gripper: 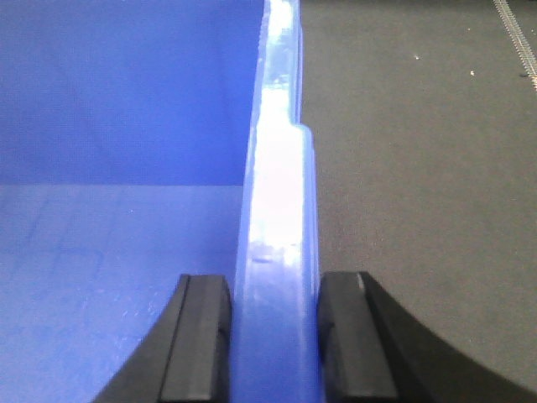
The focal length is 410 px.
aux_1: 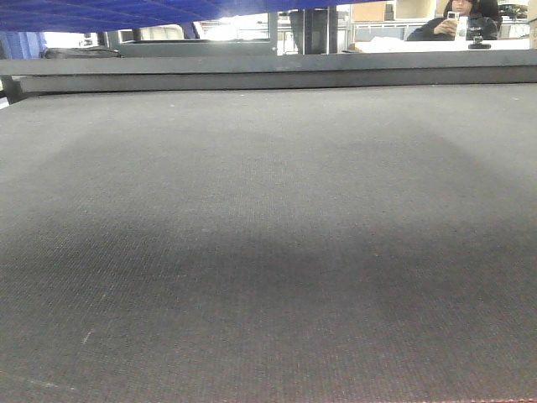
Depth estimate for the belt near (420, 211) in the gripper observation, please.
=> 567 millimeters
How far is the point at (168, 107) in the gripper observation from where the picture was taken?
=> 277 millimeters
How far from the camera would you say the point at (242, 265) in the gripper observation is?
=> 109 millimeters
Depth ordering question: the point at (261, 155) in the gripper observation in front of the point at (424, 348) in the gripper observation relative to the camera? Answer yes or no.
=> no
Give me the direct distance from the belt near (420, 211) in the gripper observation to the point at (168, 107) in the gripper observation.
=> 407 millimeters
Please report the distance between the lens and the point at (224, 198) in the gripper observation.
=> 337 millimeters
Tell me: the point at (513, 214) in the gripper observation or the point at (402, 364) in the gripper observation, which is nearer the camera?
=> the point at (402, 364) in the gripper observation
